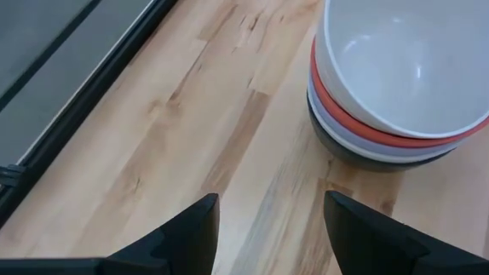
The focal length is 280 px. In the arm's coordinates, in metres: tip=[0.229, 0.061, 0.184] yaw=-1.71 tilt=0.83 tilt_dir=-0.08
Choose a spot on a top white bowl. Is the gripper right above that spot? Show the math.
Top white bowl: pixel (412, 59)
Spot straight below the gripper: (267, 262)
Error right in the image ≈ 0.132 m
Error up in the image ≈ 0.152 m
Image right, in the arm's axes = (cos(yaw), sin(yaw)) = (cos(-1.71), sin(-1.71)) = (-0.139, -0.990)
Image up, in the arm's axes = (-sin(yaw), cos(yaw)) = (0.990, -0.139)
Move = error right · image right + error up · image up = 0.132 · (-0.139, -0.990) + 0.152 · (0.990, -0.139) = (0.132, -0.152) m
Target = tip + move = (0.229, 0.061) + (0.132, -0.152) = (0.361, -0.091) m
Length of the move = √(0.132² + (-0.152)²) = 0.201 m
Lined up (within 0.02 m)? 0.201 ≥ 0.02, so no
